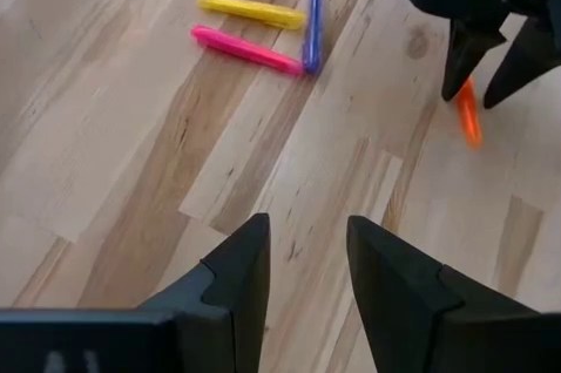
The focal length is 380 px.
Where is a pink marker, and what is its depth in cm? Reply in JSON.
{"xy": [216, 40], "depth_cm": 28.7}
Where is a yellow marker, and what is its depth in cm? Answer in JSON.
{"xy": [279, 17], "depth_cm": 30.4}
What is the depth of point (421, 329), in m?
0.07
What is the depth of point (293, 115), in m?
0.29
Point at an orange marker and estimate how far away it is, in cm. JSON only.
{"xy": [464, 99], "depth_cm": 31.7}
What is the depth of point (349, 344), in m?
0.25
